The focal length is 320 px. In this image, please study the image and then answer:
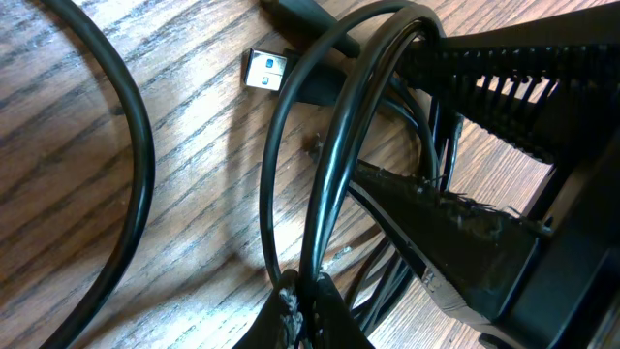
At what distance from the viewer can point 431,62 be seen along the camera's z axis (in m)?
0.122

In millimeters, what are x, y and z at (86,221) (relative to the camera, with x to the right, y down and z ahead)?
(-65, 13, 90)

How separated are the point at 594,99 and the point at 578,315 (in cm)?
6.8

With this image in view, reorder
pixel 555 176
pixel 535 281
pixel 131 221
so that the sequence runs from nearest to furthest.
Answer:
pixel 535 281, pixel 131 221, pixel 555 176

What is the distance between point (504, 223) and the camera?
0.070 meters

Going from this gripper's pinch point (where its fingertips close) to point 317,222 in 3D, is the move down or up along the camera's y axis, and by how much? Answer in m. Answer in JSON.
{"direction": "up", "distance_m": 0.022}

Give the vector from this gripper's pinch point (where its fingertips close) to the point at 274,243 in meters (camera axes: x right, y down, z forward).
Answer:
(-0.013, -0.008, 0.021)

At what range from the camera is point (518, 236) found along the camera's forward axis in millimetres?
67

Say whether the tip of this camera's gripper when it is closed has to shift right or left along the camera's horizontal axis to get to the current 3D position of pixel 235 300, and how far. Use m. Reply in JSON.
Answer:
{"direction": "left", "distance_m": 0.028}

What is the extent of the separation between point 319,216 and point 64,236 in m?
0.072

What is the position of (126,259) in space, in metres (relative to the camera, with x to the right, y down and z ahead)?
(-0.054, 0.025, 0.091)

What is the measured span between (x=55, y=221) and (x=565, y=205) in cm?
13.2

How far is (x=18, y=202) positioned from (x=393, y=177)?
10.4 cm

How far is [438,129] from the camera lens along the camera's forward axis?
15.9 cm

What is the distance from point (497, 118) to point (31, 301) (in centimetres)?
16.7

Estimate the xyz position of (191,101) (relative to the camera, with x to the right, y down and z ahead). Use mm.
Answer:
(-38, -24, 100)

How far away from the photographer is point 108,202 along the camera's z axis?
9.2cm

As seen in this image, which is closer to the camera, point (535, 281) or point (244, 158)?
point (535, 281)

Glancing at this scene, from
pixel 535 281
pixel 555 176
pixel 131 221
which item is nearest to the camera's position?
pixel 535 281

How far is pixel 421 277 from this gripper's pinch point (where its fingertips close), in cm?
4.6

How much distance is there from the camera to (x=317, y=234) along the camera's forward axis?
0.082 m

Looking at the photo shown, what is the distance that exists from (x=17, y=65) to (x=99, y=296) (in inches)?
2.53

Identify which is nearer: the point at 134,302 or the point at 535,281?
the point at 535,281

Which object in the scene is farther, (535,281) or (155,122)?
(155,122)

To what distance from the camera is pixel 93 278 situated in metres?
0.093

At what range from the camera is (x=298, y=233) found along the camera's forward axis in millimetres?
134

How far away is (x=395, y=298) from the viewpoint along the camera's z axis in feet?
0.547
